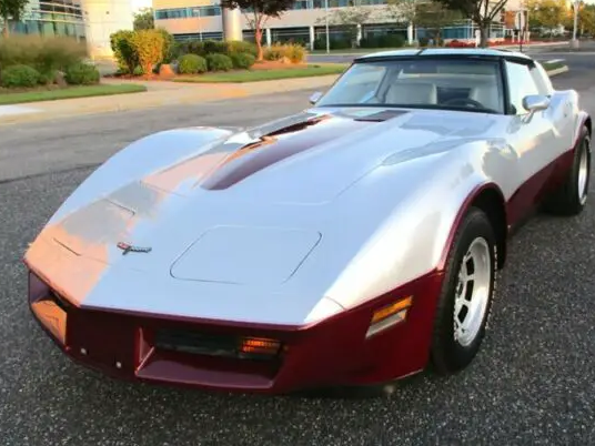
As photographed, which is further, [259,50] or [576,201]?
[259,50]

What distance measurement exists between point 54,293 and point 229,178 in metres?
0.83

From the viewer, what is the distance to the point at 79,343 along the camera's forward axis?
225 cm

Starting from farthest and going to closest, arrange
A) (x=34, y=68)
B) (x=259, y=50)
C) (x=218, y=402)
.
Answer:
(x=259, y=50), (x=34, y=68), (x=218, y=402)

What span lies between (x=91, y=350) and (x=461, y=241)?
55.3 inches

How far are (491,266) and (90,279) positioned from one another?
1.70 m

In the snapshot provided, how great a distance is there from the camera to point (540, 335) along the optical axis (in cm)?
304

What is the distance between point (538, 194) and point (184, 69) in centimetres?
2149

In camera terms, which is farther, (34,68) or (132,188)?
(34,68)

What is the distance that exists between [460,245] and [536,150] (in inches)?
64.7

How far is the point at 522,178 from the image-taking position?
137 inches

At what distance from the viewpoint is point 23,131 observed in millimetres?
11764

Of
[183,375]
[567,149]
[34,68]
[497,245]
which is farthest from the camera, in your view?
[34,68]

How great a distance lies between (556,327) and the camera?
10.2 ft

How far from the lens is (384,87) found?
13.8ft

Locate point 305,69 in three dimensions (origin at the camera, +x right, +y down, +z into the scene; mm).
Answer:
(341, -6226, 26006)

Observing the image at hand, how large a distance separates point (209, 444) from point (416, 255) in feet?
3.29

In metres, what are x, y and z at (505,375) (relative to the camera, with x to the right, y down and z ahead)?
(0.88, 0.64, 2.69)

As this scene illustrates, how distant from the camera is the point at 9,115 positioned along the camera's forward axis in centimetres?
1334

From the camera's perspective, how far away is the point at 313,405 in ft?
8.36

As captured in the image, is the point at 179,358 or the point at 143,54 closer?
the point at 179,358

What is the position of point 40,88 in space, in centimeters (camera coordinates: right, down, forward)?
(-740, -389, 1874)

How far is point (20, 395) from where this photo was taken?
2684mm
